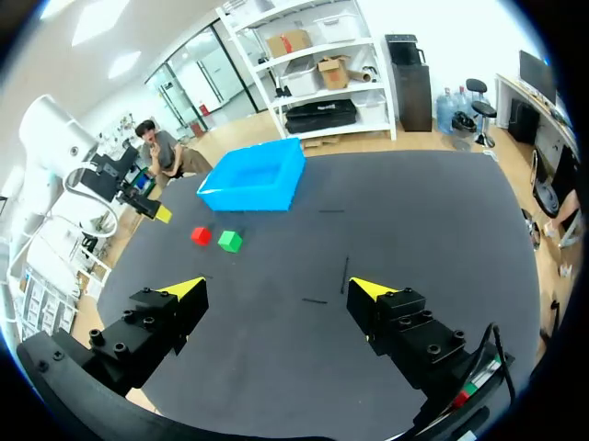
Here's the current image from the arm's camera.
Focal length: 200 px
Of the spot at pixel (208, 264) and the spot at pixel (336, 59), nearest the camera position is the spot at pixel (208, 264).
Measured from the camera, the spot at pixel (204, 369) is 22.1 cm away.
From the lens, the spot at pixel (355, 340) is about 19.4 cm away.
Of the spot at pixel (181, 62) and the spot at pixel (205, 123), nearest the camera position is the spot at pixel (181, 62).
A string stretched from the spot at pixel (208, 264) to the spot at pixel (205, 123) would measure 428.5 cm.
The distance from the camera to the spot at pixel (282, 63) is 157.5 cm.
The straight-line distance between the spot at pixel (282, 63) and the spot at pixel (336, 59) is 72.4 cm.
From the spot at pixel (204, 369) to the spot at pixel (355, 340) it is 24.0 cm.
